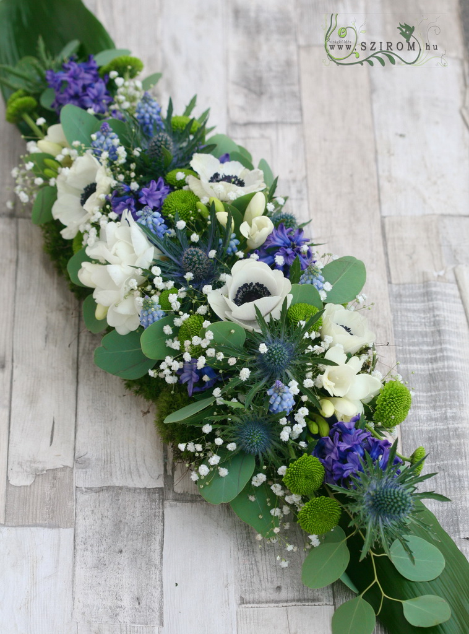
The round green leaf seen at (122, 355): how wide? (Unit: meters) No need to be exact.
Approximately 0.04 m
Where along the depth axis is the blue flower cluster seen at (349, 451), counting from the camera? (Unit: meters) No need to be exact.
Approximately 0.52 m
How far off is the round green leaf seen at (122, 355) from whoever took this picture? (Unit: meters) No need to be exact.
Approximately 0.58 m
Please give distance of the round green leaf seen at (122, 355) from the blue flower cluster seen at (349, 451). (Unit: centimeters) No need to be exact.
Approximately 17 cm
